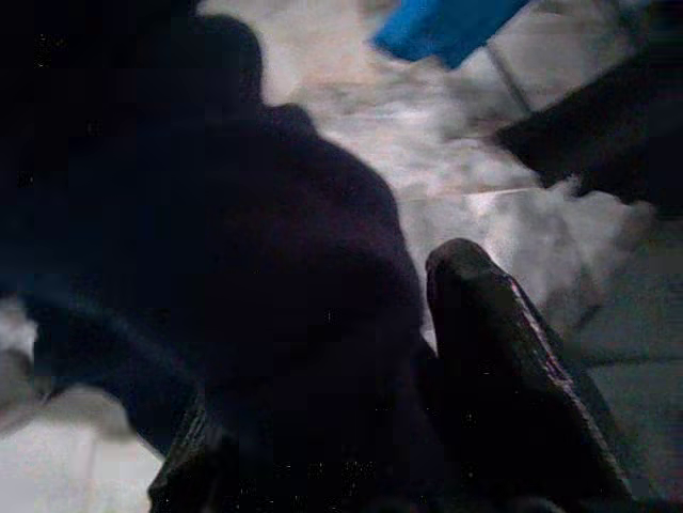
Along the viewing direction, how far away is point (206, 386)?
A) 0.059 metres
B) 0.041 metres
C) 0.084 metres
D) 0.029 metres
A)
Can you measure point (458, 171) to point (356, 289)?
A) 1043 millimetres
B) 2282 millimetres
A)
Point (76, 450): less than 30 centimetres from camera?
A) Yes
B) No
B)
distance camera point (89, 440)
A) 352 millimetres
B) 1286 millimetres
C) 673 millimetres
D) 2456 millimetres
C)
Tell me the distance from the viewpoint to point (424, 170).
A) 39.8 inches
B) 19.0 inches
A)
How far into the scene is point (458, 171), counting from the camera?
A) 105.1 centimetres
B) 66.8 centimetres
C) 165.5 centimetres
A)
